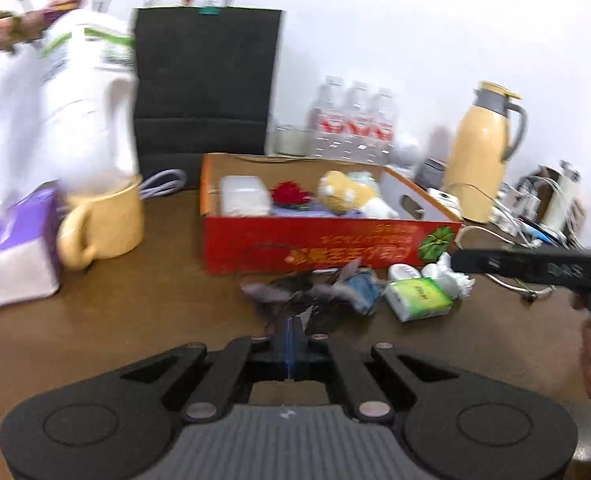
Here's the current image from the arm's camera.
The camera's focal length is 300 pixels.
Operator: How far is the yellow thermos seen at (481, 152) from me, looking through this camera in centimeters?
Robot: 50.7 cm
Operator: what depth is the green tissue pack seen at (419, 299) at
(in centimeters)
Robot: 28.1 cm
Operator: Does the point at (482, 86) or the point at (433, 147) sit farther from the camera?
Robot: the point at (433, 147)
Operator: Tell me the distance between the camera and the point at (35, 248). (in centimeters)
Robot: 19.2 cm
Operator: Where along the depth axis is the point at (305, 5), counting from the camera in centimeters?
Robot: 45.7 cm
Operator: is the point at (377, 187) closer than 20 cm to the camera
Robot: nope
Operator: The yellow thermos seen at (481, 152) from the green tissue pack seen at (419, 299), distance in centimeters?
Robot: 42.0 cm
